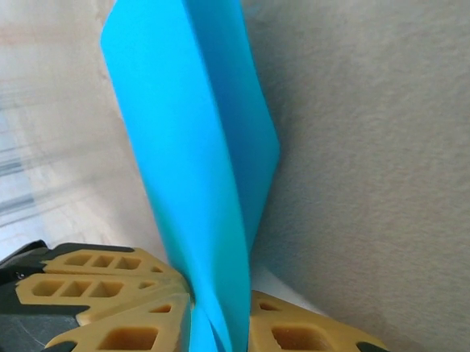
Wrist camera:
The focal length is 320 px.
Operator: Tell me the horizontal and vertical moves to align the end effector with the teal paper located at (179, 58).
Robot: 0.009 m to the left, 0.067 m up
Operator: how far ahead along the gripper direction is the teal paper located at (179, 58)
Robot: 0.009 m
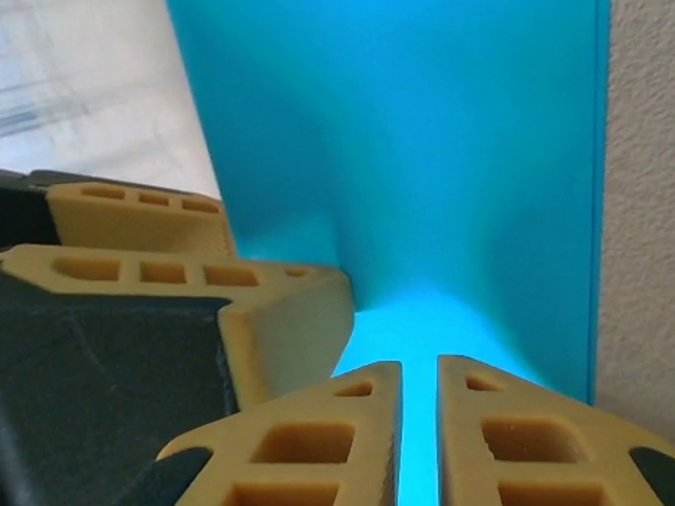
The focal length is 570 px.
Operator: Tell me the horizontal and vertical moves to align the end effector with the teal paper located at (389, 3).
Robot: 0.005 m to the left, 0.058 m up
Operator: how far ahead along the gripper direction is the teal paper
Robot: 0.016 m
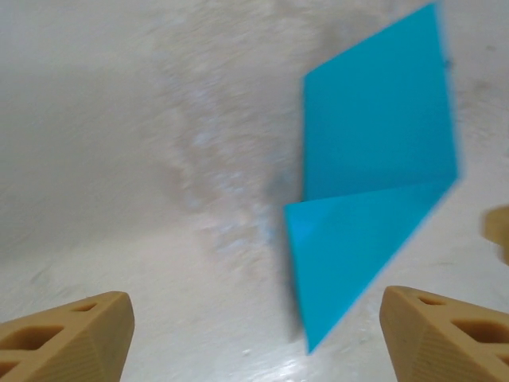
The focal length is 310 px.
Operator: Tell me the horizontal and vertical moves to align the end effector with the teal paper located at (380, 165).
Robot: 0.070 m to the right, 0.009 m up
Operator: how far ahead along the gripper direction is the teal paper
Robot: 0.091 m
